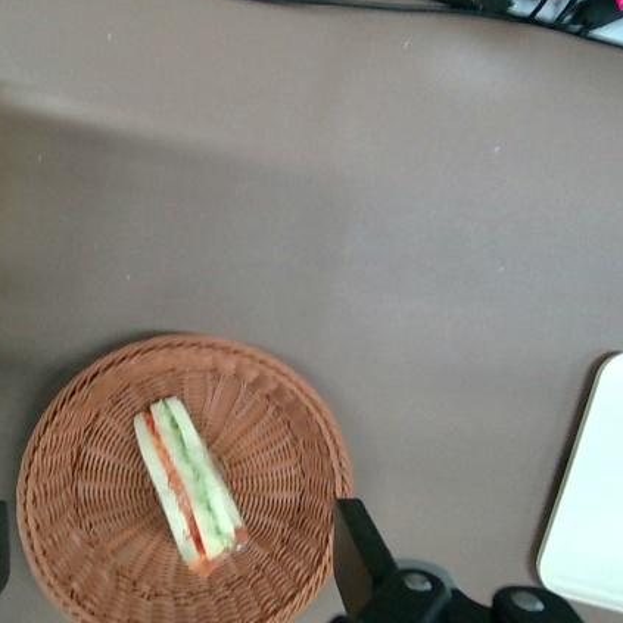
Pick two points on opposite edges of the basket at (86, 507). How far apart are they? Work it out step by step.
True size ≈ 29.0 cm
Opposite edges: (19, 478), (351, 478)
Apparent size = 351 - 19 = 332 px
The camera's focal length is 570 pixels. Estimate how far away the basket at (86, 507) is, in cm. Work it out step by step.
Distance from the camera = focal length · true size / apparent size = 570 · 29.0 / 332 = 49.8 cm
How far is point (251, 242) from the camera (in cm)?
55.6
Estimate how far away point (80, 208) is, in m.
0.539
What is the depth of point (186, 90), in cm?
54.7
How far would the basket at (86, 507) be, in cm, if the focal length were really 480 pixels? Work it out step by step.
Distance from the camera = focal length · true size / apparent size = 480 · 29.0 / 332 = 41.9 cm
